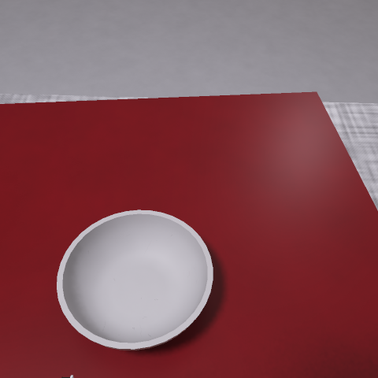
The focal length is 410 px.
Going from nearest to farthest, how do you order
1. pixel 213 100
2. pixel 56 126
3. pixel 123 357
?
pixel 123 357, pixel 56 126, pixel 213 100

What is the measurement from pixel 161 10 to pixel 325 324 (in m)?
1.730

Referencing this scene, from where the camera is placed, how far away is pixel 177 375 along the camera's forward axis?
217mm

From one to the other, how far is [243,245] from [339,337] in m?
0.079

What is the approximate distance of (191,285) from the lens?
24.0 centimetres

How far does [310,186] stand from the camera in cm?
30.6

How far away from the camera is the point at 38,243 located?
10.54 inches

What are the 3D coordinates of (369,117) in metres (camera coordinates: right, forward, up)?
(0.164, 0.361, 0.065)

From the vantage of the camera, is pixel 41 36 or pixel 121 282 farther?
pixel 41 36

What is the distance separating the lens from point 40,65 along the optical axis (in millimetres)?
1446

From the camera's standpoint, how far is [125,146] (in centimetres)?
32.7

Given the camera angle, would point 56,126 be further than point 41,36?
No

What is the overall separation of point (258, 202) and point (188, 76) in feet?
3.974

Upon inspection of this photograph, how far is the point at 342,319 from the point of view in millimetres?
238

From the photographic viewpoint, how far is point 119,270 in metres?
0.252

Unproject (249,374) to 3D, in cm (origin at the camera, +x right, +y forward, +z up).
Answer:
(3.2, 21.8, -10.0)

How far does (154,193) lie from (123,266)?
6.4cm
